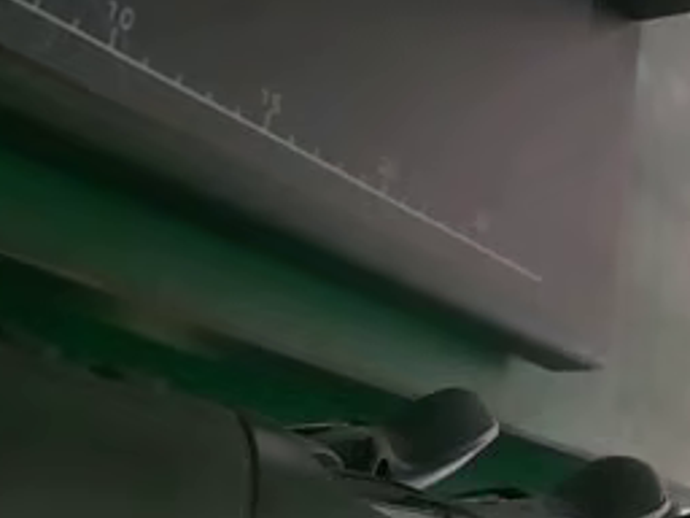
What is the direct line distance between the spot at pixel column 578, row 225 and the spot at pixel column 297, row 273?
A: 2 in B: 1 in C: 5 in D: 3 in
C
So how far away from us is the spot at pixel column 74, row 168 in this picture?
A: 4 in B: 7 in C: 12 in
C
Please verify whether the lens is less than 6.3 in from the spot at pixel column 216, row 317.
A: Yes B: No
B
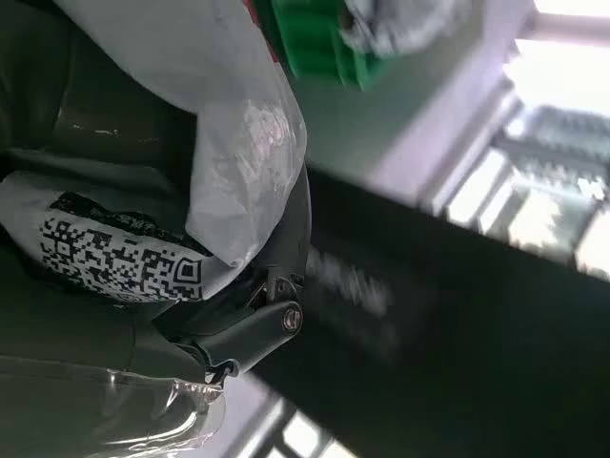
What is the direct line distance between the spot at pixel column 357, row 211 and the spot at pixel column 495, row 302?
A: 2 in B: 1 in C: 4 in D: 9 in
C
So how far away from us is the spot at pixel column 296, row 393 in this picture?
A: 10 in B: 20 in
A
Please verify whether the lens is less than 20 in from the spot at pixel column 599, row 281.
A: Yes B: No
A
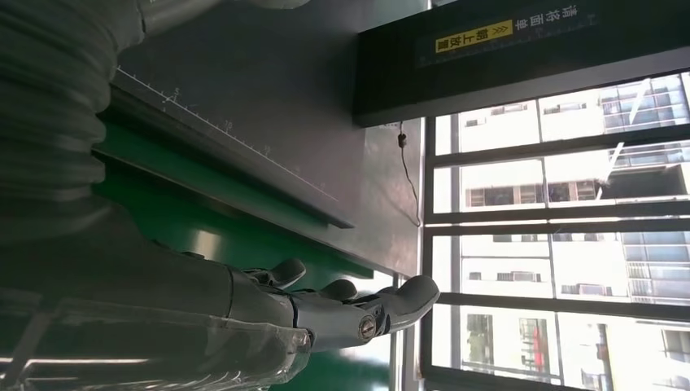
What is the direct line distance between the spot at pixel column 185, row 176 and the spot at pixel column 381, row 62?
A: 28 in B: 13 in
B
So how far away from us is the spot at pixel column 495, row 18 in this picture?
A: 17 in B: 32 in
A
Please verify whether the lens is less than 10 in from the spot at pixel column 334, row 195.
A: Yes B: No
B
